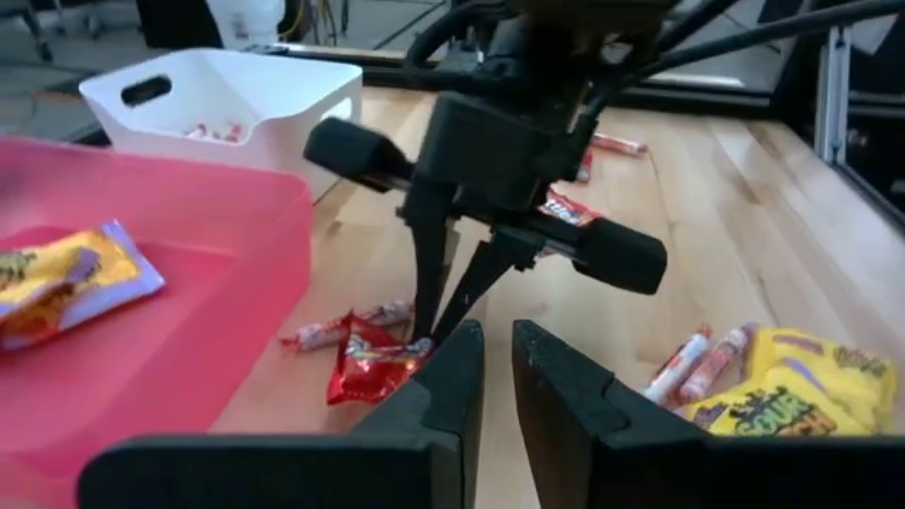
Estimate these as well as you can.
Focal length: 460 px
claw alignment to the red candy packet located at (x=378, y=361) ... 4.8 cm left / 6.4 cm down.
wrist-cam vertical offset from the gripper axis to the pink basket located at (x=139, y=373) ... 4.0 cm down.
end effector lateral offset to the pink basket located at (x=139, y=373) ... 12.5 cm left.
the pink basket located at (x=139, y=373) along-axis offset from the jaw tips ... 4.3 cm.
